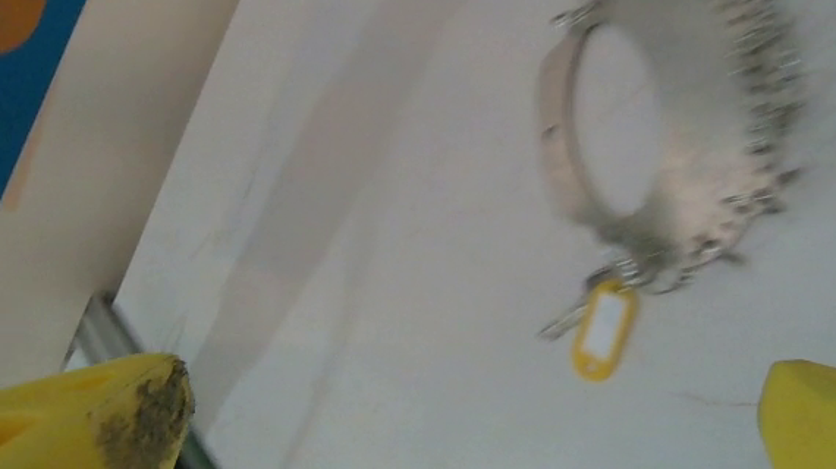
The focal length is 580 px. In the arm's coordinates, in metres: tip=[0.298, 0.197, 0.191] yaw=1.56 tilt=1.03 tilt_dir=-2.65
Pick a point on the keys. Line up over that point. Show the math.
Keys: at (602, 330)
Spot straight below the gripper: (759, 403)
Gap right in the picture ≈ -0.065 m
Gap up in the picture ≈ 0.033 m
Picture right, in the arm's axes = (cos(yaw), sin(yaw)) = (cos(1.56), sin(1.56)) = (0.011, 1.000)
Picture up, in the arm's axes = (-sin(yaw), cos(yaw)) = (-1.000, 0.011)
Move = gap right × picture right + gap up × picture up = -0.065 × (0.011, 1.000) + 0.033 × (-1.000, 0.011) = (-0.034, -0.065) m
Target = tip + move = (0.298, 0.197) + (-0.034, -0.065) = (0.264, 0.132) m
Length of the move = √((-0.034)² + (-0.065)²) = 0.073 m
Lined up to begin with (within 0.02 m)? 0.073 ≥ 0.02, so no
